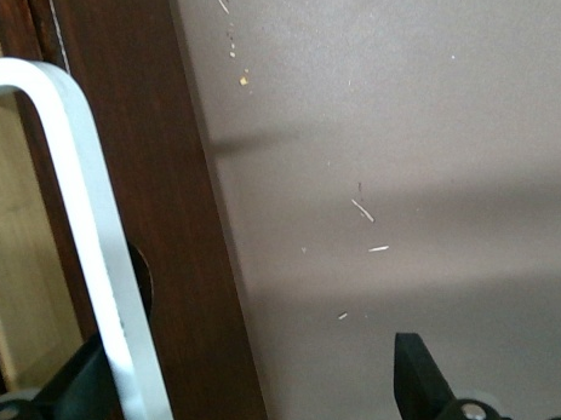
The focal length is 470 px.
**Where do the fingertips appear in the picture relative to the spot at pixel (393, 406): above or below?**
above

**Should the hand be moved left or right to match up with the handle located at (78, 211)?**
left

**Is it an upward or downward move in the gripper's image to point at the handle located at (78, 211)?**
up

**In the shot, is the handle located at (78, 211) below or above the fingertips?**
above

